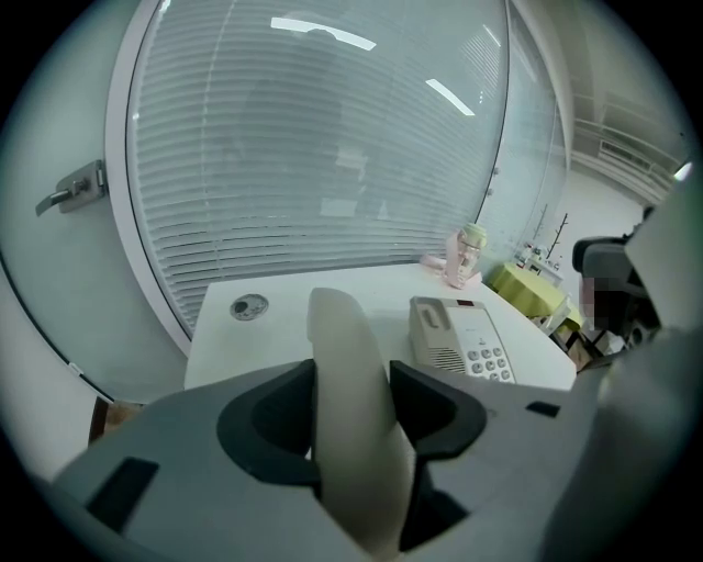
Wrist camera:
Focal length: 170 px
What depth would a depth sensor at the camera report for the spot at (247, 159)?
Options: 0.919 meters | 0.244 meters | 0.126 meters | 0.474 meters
0.244 meters
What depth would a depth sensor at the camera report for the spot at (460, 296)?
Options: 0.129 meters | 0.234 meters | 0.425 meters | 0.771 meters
0.425 meters
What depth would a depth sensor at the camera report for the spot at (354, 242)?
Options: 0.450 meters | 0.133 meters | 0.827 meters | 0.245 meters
0.450 meters
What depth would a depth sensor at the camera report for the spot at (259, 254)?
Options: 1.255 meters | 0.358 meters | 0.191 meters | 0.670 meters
0.358 meters
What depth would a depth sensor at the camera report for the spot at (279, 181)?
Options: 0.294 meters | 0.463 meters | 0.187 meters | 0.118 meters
0.294 meters
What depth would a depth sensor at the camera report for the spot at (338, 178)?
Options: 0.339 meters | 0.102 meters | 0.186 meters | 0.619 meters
0.339 meters
